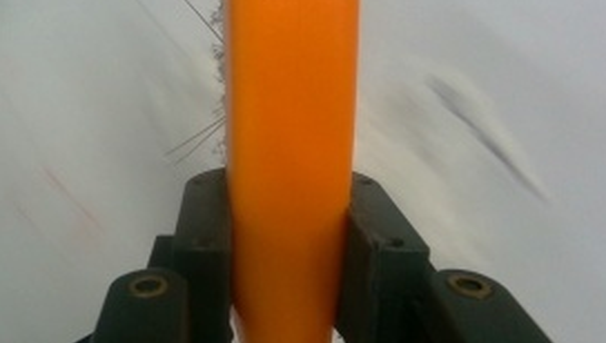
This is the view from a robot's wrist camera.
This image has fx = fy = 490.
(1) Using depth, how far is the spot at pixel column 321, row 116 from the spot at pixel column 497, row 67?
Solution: 19.0 centimeters
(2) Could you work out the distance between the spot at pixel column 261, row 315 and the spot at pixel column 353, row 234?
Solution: 2.3 centimeters
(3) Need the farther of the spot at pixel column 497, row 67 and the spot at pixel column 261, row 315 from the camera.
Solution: The spot at pixel column 497, row 67
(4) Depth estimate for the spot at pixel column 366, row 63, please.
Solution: 25.0 centimeters
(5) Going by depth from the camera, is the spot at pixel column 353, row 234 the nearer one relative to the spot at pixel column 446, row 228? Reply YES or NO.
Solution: YES
